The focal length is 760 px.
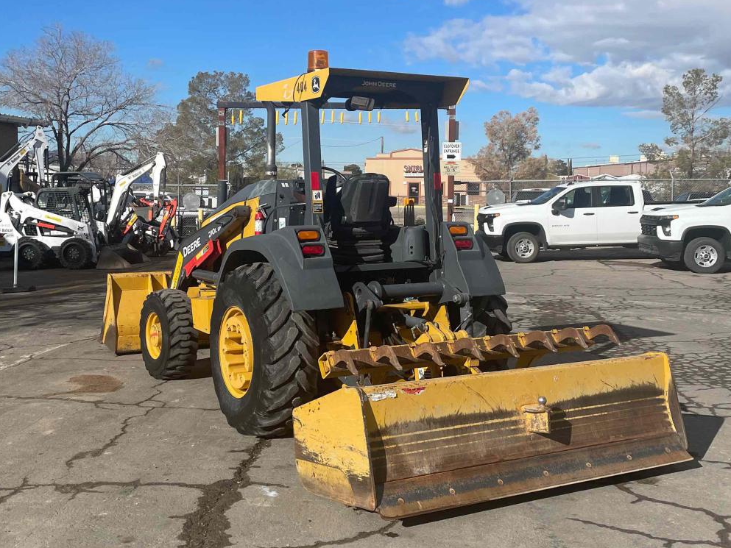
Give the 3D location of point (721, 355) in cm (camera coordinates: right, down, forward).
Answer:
(364, 83, 781)

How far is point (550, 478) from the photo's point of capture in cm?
410

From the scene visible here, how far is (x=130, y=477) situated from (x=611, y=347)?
540cm

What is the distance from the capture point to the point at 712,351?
7988 millimetres

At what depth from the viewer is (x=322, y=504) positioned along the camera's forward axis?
13.4 ft

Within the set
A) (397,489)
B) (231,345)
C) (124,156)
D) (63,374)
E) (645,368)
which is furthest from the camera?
(124,156)

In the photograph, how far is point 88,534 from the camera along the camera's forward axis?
371cm

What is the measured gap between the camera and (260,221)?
6.07 m

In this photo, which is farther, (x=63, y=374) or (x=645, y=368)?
(x=63, y=374)

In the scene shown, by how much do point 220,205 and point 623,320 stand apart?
18.8 ft

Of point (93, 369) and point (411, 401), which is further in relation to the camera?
point (93, 369)

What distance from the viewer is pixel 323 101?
4967 mm

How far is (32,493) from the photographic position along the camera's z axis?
423cm

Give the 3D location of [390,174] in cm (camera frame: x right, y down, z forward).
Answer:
(20, -80, 611)

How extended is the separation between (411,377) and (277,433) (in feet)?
3.09

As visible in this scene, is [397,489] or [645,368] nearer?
[397,489]

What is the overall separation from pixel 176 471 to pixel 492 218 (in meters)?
14.2

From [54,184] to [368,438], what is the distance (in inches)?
778

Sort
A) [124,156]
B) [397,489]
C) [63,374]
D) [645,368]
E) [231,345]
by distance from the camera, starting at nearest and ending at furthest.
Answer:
[397,489], [645,368], [231,345], [63,374], [124,156]

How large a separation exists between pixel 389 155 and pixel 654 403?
3636 mm

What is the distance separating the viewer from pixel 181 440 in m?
5.14

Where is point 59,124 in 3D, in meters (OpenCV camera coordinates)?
(-12.43, -6.08, 30.51)

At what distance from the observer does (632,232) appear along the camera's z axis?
59.3 feet
